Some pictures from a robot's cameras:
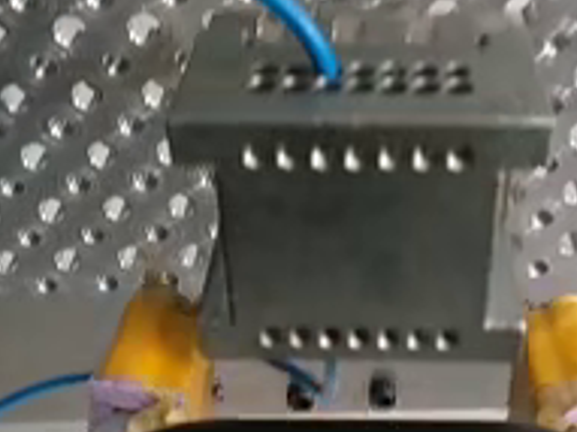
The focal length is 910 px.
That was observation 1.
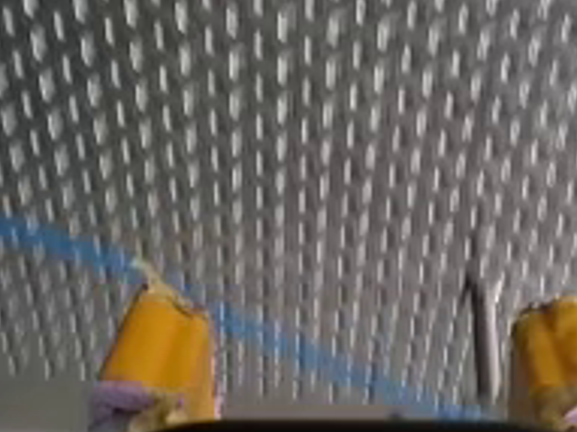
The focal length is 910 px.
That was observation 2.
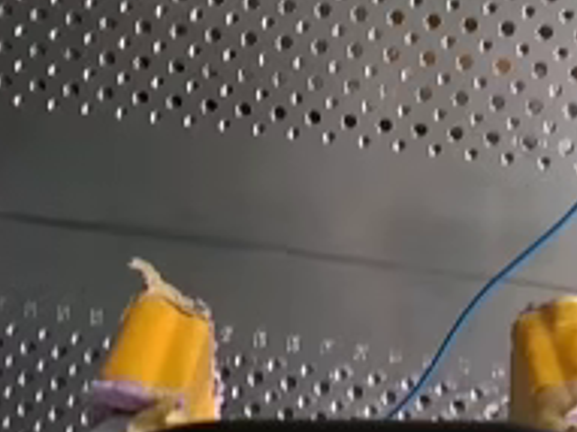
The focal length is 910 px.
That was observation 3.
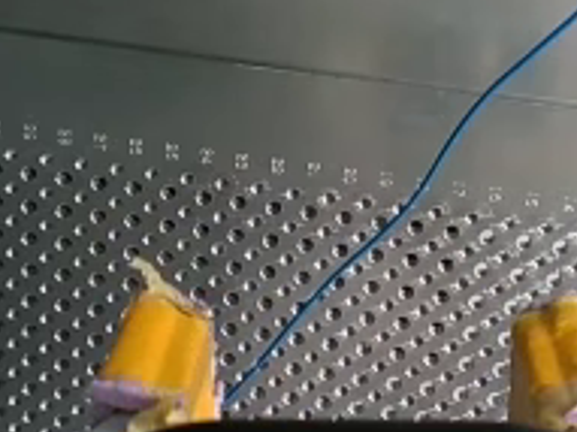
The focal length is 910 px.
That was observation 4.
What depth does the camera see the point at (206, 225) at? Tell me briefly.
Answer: 20.4 inches from the camera.
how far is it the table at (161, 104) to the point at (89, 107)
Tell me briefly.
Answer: Just about 1.6 inches.
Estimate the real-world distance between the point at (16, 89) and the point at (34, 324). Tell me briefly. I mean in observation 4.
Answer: Estimated: 5.7 inches.
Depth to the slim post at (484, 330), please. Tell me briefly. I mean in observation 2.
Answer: About 17.0 inches from the camera.
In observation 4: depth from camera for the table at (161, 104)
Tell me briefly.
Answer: About 19.6 inches from the camera.
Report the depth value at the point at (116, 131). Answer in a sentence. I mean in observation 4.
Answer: I'd say 20.0 inches.
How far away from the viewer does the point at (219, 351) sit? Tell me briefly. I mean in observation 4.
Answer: Somewhere near 21.5 inches.
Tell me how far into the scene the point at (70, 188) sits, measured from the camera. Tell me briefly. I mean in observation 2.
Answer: Roughly 17.1 inches from the viewpoint.
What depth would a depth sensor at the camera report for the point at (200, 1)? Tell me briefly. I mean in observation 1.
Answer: Depth: 9.5 inches.
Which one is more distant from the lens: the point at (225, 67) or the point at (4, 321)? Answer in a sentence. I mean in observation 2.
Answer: The point at (4, 321) is more distant.
